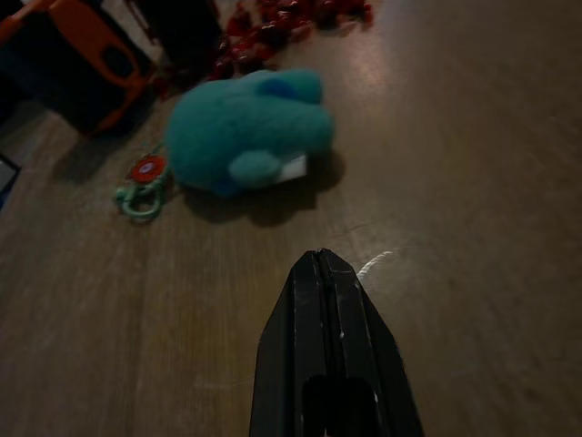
> Checking: how far is the green-ringed keys from the teal plush keychain? I need it in cm. No need to be exact. Say it as you would aloud.
nine centimetres
> Need to know the nearer one: the teal plush keychain or the green-ringed keys.
the teal plush keychain
> How long is the teal plush keychain in reality? I need it in cm. No need to be exact. Say it as you would aloud.
nine centimetres
